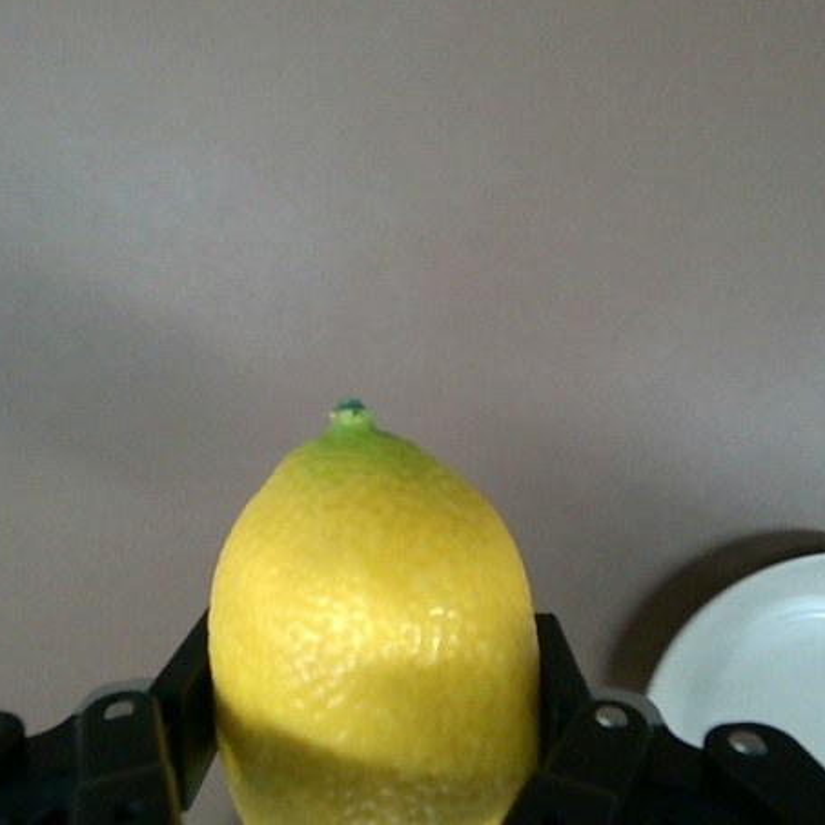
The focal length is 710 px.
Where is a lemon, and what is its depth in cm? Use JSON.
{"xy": [374, 641], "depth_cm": 11.1}
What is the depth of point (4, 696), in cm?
36.7
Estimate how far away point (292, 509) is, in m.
0.12
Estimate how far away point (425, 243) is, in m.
0.35
